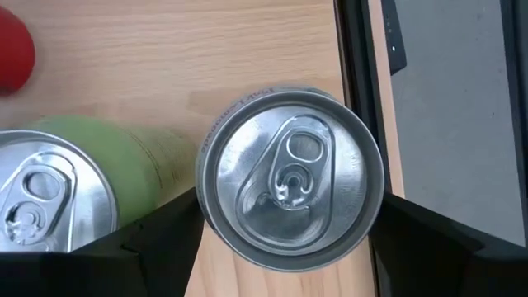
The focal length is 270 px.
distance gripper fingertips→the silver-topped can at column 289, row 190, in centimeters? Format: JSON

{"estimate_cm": 2.3}

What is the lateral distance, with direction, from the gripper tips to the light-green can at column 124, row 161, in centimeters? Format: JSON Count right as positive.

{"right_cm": -5.7}

